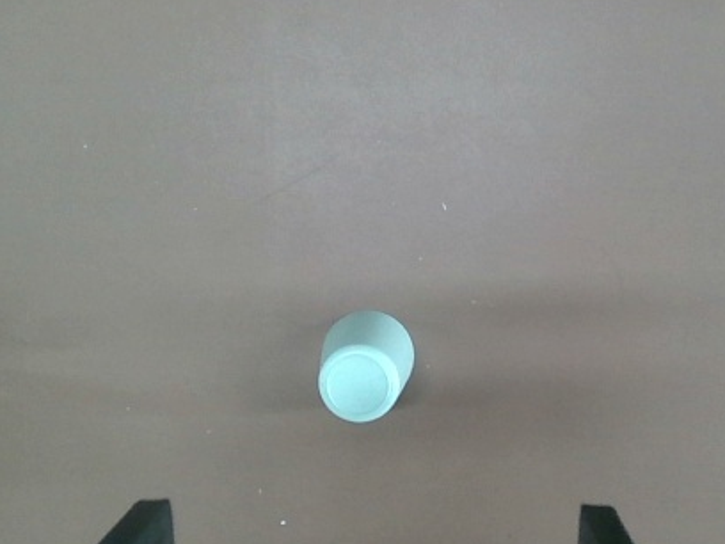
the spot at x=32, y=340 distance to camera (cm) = 58.7
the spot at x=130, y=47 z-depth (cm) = 54.9
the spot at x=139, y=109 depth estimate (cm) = 55.5
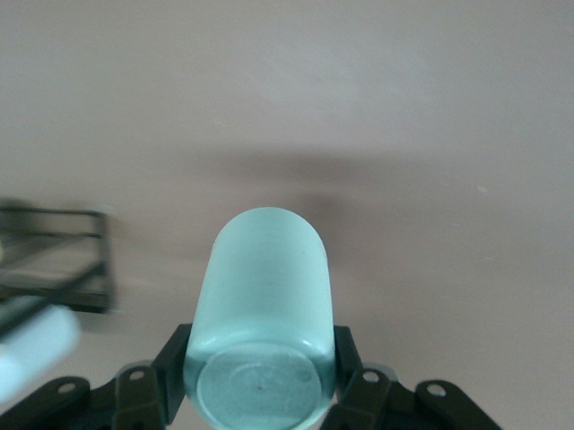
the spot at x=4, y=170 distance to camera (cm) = 40.7
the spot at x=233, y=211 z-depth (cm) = 39.6
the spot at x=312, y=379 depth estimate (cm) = 12.4
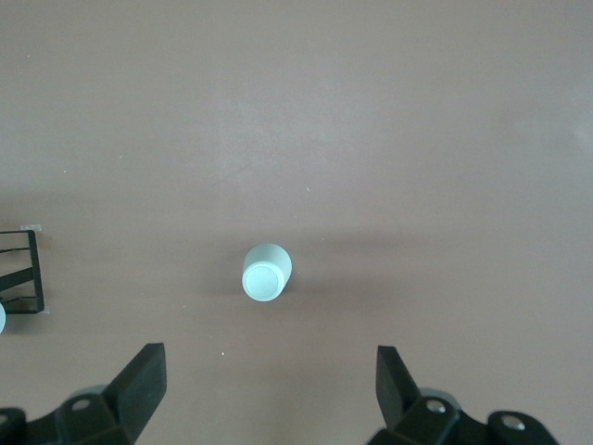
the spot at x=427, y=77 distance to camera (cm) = 52.6
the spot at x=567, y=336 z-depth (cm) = 57.8
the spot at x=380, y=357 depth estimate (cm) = 14.0
